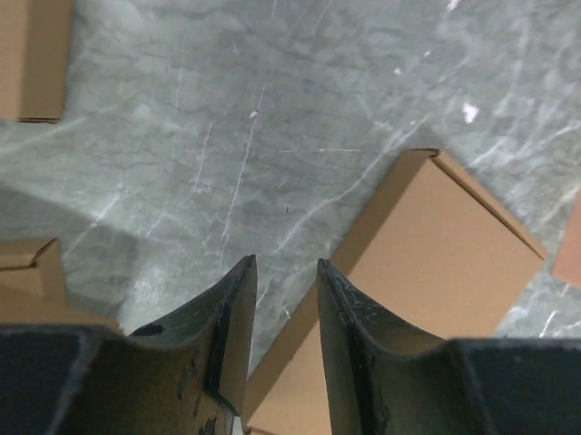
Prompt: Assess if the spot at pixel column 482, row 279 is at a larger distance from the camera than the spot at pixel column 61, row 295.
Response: yes

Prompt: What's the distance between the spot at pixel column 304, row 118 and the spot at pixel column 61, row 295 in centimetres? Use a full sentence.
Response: Measured in 3D, the distance from the spot at pixel column 304, row 118 to the spot at pixel column 61, row 295 is 16.3 centimetres.

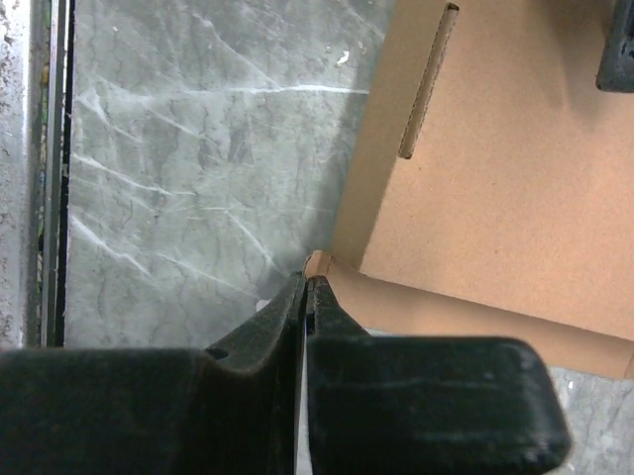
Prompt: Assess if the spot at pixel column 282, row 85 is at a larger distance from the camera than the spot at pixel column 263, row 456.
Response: yes

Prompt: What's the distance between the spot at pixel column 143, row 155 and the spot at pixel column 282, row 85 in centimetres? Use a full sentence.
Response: Measured in 3D, the distance from the spot at pixel column 143, row 155 to the spot at pixel column 282, row 85 is 5.5 centimetres.

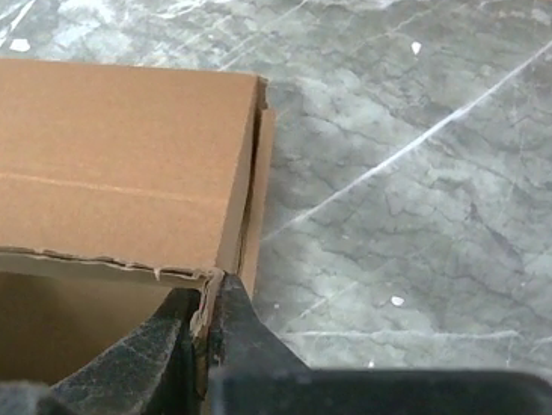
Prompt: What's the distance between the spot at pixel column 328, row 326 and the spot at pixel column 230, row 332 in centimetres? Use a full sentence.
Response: Measured in 3D, the distance from the spot at pixel column 328, row 326 to the spot at pixel column 230, row 332 is 14.1 centimetres.

